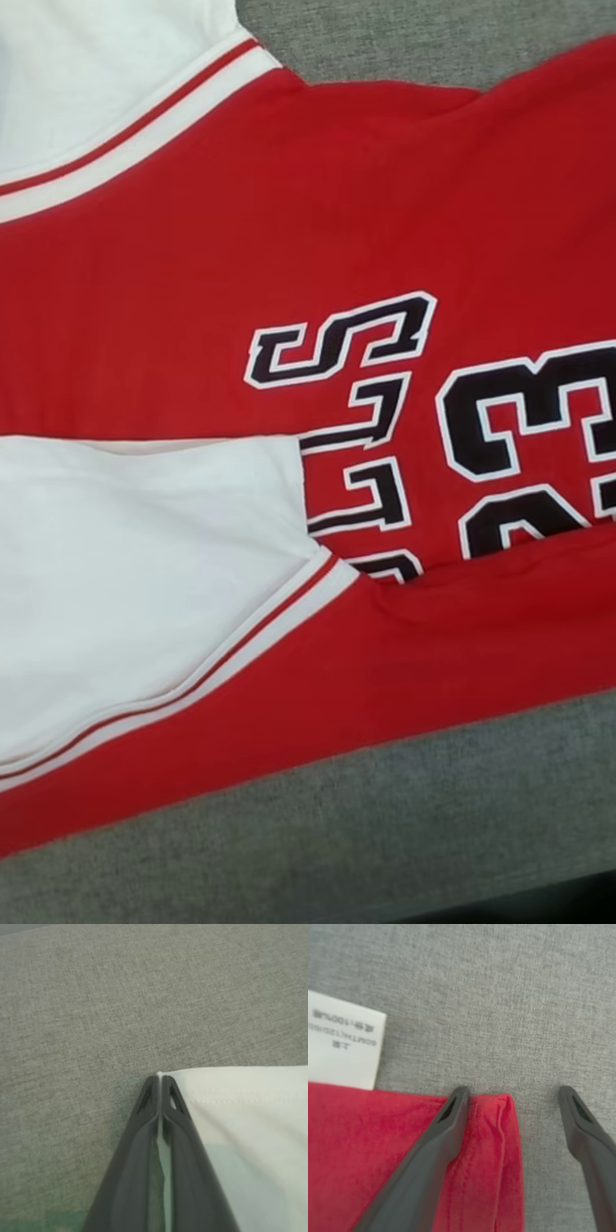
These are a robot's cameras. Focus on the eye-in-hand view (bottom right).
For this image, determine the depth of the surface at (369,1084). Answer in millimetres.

Estimated at 93 millimetres.

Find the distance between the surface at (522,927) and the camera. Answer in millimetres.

It's about 97 millimetres away.

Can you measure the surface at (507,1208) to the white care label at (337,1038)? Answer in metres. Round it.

Roughly 0.09 metres in a straight line.

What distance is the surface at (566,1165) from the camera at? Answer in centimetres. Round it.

Close to 10 centimetres.

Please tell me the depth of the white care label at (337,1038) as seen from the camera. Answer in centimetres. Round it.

9 centimetres or so.

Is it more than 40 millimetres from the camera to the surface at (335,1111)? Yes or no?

yes

